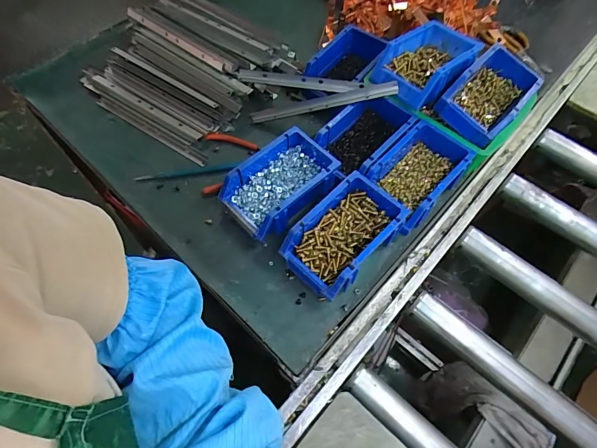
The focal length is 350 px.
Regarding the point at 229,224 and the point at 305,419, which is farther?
the point at 229,224

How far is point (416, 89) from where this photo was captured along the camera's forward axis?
0.55 meters

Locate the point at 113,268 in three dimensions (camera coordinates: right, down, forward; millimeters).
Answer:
(-136, 33, 263)

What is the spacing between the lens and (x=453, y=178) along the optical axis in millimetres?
508

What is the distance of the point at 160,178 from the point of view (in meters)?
0.58

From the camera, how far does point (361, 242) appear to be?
0.49 metres

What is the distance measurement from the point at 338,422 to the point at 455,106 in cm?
47.8

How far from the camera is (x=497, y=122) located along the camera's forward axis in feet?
1.68

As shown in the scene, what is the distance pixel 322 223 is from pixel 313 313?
0.13 m

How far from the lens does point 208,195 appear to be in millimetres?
570

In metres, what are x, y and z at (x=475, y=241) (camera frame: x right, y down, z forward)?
(0.292, 0.029, 0.573)

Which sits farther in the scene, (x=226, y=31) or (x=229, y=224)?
(x=226, y=31)

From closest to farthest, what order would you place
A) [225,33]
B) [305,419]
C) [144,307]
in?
[144,307] < [305,419] < [225,33]

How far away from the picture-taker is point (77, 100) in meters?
0.68

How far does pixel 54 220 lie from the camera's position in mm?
250

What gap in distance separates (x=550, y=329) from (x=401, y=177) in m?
0.49

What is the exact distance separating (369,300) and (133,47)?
26.79 inches

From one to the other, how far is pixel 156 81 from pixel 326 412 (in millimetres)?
618

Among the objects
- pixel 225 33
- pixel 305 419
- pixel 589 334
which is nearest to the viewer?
pixel 305 419

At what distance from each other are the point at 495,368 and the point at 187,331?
0.43m

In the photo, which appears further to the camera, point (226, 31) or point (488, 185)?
point (226, 31)

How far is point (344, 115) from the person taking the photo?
55.6 cm

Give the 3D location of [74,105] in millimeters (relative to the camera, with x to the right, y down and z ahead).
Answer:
(-416, -220, 667)
